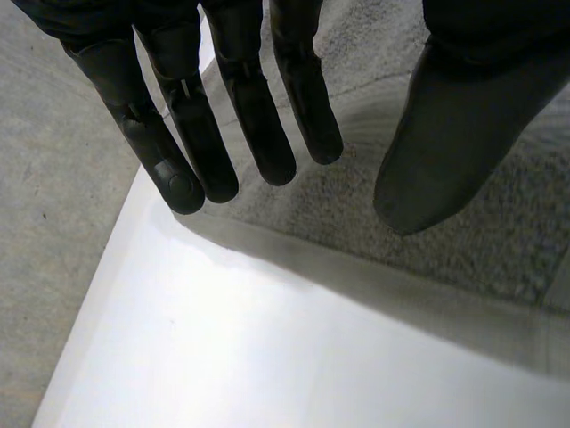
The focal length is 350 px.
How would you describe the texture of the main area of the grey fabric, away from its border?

The main area of the fabric has a fuzzy, speckled texture.

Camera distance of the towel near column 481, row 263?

The photo places the towel near column 481, row 263 at a depth of 10.9 cm.

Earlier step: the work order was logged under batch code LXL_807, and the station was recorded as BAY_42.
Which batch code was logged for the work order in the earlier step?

The batch code logged for the work order was LXL_807.

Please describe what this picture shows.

The black fingers of a robotic hand are positioned above a grey, towel-like cloth lying on a white surface, with a mottled grey floor visible to the left.

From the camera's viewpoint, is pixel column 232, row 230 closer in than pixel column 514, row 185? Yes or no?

no

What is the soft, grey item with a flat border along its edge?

A grey towel or similar cloth

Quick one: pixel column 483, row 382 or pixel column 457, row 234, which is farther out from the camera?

Of pixel column 457, row 234 and pixel column 483, row 382, the one farther from the camera is pixel column 457, row 234.

